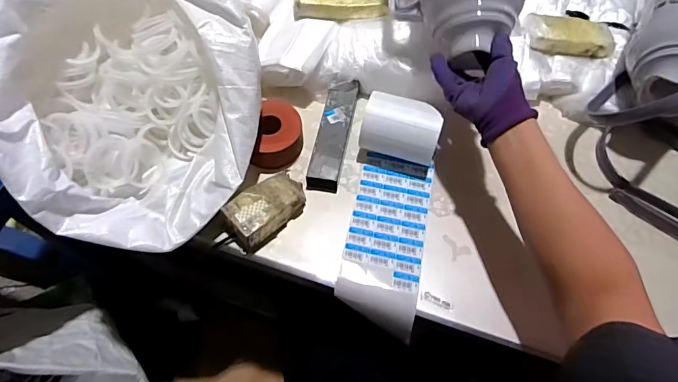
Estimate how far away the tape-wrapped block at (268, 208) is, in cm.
59.2
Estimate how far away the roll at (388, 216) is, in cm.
60.7
